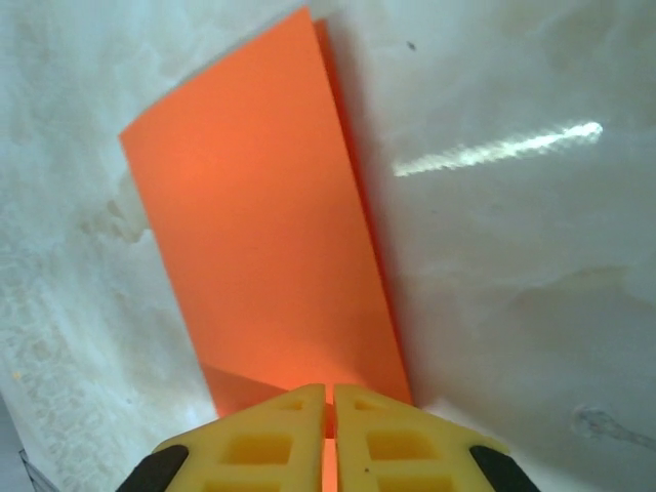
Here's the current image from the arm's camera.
What's the distance from my viewpoint to point column 600, row 468? Measure in cm. Roughly is fine. 8 cm.
Which of these is closer to the viewer: point column 351, row 264 or point column 165, row 451? Point column 165, row 451.
Which lies at the greater depth: point column 15, row 315 or point column 43, row 47? Point column 15, row 315.
From the viewpoint of this shot, is point column 540, row 353 under 5.1 cm away? Write 1 for yes and 0 for no. 0
Tell me how far it is between point column 165, row 451 and point column 351, row 264. Measure in cm. Roughly is fine. 6 cm.
Find the depth of point column 454, row 166. Measure in cm. Roughly is fine. 8 cm.
